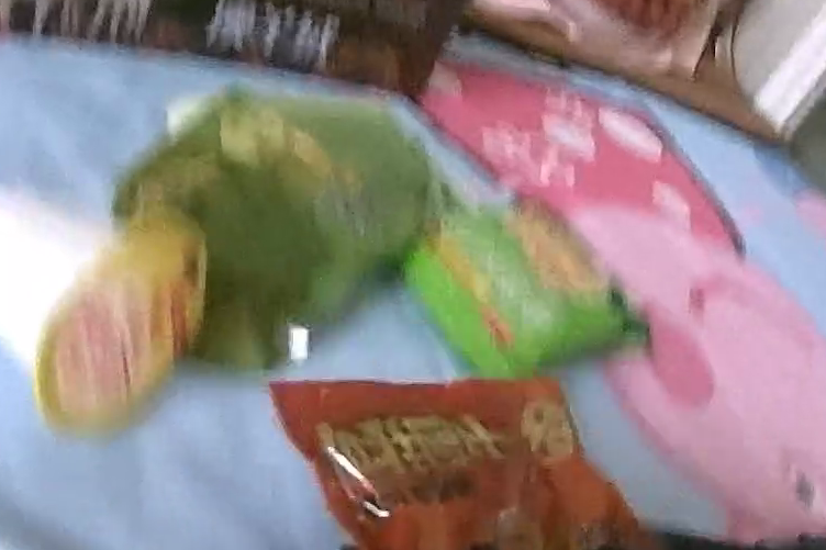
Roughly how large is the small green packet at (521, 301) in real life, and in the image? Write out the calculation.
Actual size ≈ 5.7 cm
Edges: (447, 210), (571, 362)
Apparent size = √((571 − 447)² + (362 − 210)²) = 196 px
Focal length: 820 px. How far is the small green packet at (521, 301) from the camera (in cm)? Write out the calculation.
Depth = focal length × actual size ÷ apparent size = 820 × 5.7 ÷ 196 = 23.8 cm
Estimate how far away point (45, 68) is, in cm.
22.5
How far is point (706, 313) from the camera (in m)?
0.307
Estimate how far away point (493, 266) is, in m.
0.226
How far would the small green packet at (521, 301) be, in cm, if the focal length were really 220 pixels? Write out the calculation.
Depth = focal length × actual size ÷ apparent size = 220 × 5.7 ÷ 196 = 6.4 cm
